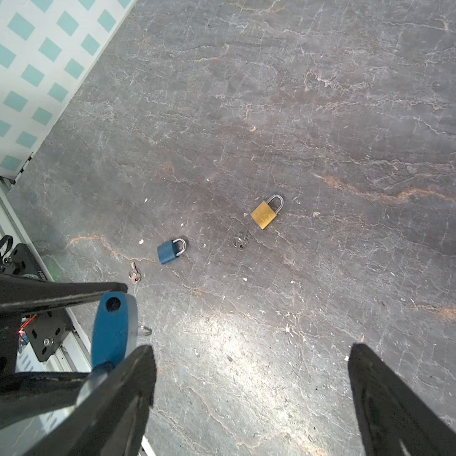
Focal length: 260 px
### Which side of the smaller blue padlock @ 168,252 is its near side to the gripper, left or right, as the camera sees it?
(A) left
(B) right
(B)

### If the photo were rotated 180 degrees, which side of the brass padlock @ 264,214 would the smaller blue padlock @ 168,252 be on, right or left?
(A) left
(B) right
(B)

